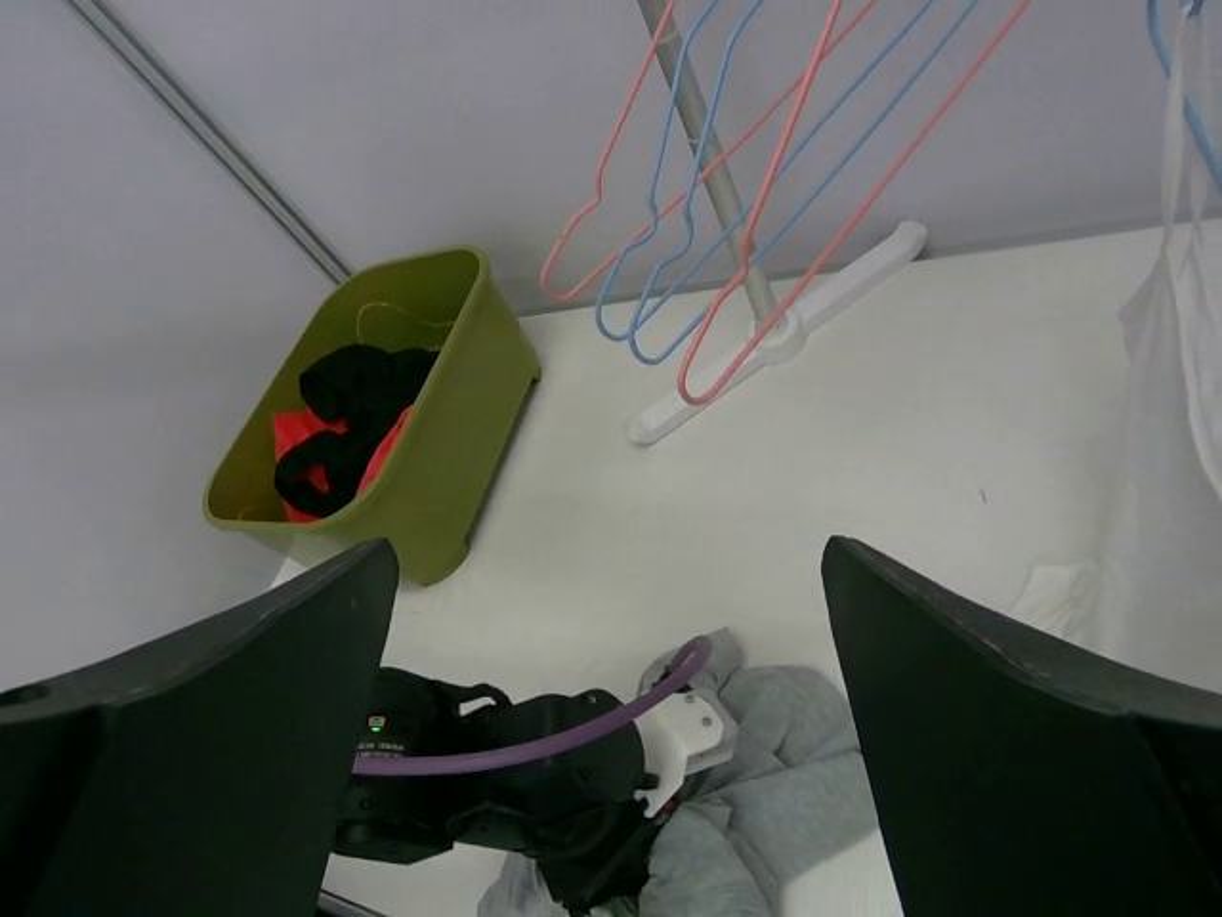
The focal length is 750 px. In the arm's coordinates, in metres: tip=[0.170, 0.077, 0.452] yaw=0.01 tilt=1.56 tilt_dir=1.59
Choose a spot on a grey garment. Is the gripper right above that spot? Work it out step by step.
Grey garment: at (757, 820)
Where the gripper would land: (918, 899)
Offset right in the image ≈ -0.092 m
Offset up in the image ≈ 0.051 m
Image right, in the arm's axes = (cos(yaw), sin(yaw)) = (cos(0.01), sin(0.01)) = (1.000, 0.010)
Image up, in the arm's axes = (-sin(yaw), cos(yaw)) = (-0.010, 1.000)
Move = offset right × image right + offset up × image up = -0.092 × (1.000, 0.010) + 0.051 × (-0.010, 1.000) = (-0.093, 0.050) m
Target = tip + move = (0.170, 0.077) + (-0.093, 0.050) = (0.077, 0.127) m
Length of the move = √((-0.093)² + 0.050²) = 0.106 m
Lined up (within 0.02 m)? 0.106 ≥ 0.02, so no
